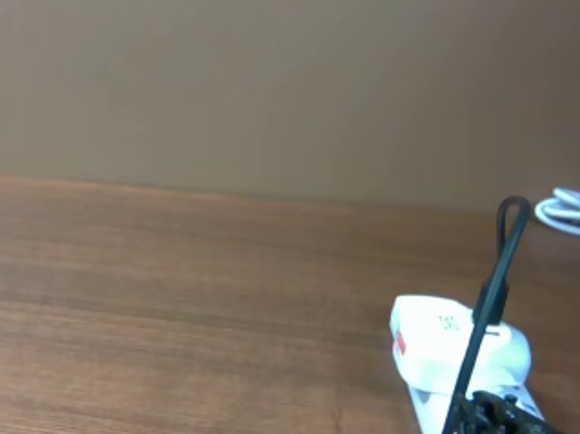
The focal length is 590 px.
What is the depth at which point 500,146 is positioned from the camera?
0.638 meters

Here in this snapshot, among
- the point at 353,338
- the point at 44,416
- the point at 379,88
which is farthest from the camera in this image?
the point at 379,88

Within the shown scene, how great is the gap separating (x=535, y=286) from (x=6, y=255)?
44.6 centimetres

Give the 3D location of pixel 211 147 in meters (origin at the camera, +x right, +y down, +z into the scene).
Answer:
(-0.083, -0.073, 0.616)

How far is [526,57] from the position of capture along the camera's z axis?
0.599 meters

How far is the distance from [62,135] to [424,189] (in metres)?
0.387

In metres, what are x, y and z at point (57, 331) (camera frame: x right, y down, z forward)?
(-0.161, 0.080, 0.389)

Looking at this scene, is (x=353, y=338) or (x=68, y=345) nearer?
(x=68, y=345)

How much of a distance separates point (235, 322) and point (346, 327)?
81 mm

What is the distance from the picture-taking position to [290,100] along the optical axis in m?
0.600

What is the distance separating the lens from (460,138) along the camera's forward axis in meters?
0.632

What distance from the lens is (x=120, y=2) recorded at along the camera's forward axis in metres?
0.544

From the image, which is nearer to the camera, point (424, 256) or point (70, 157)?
point (424, 256)

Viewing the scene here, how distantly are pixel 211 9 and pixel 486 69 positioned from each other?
0.268 meters

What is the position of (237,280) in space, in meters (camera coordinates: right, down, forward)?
(-0.044, 0.052, 0.481)

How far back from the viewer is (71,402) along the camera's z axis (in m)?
0.334

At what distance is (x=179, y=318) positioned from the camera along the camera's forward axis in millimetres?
424

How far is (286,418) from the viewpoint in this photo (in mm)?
354

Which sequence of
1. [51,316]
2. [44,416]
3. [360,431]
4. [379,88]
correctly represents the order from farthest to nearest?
[379,88] → [51,316] → [360,431] → [44,416]

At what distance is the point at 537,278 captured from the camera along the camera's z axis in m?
0.553

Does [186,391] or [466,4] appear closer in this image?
[186,391]

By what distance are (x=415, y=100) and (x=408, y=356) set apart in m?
0.321

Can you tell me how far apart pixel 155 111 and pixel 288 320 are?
27.5 cm
